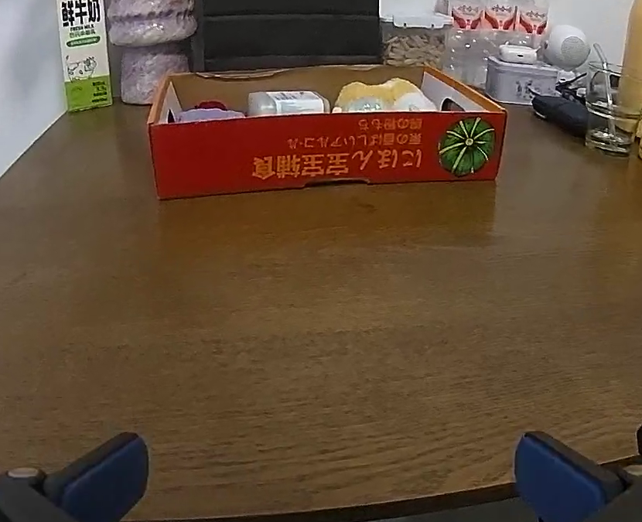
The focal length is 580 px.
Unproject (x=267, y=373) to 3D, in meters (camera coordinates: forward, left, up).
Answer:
(0.306, 0.029, -0.060)

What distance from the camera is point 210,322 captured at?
0.347 metres

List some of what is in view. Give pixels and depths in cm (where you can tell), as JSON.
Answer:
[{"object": "glass", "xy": [608, 116]}, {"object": "white bottle", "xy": [285, 103]}, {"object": "counter", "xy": [337, 319], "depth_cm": 35.1}]

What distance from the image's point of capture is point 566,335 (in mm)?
335

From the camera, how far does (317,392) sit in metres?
0.293

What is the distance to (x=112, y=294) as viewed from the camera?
1.231 feet

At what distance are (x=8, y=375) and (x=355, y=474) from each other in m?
0.209

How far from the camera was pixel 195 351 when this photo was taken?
32.3 centimetres

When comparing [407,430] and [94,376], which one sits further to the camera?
[94,376]

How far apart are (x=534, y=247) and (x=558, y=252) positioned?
0.020m

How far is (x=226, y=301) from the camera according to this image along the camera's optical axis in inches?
14.47

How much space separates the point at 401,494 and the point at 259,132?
13.29 inches

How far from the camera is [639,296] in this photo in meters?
0.375

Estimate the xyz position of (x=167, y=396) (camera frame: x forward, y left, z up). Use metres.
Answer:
(0.289, 0.081, -0.070)

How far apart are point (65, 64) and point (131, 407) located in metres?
0.686

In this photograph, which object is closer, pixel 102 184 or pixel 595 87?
pixel 102 184

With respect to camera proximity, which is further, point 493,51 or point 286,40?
point 493,51

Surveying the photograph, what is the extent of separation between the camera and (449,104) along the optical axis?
0.643 metres
